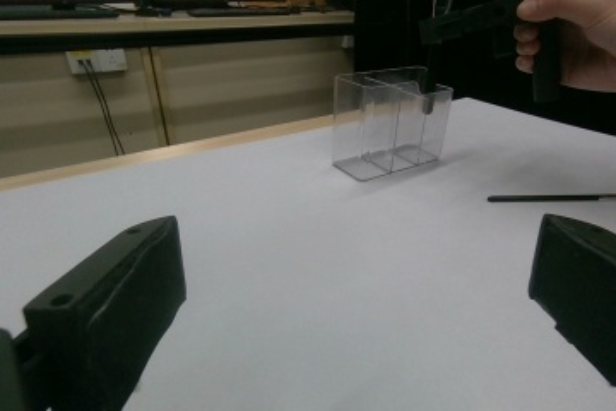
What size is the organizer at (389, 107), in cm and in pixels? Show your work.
True span ≈ 12.0 cm
Opposite edges: (392, 69), (392, 172)
Span in the image = 172 − 69 = 103 px
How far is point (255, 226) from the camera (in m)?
0.32
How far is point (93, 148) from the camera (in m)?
1.34
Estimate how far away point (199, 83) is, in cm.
149.6
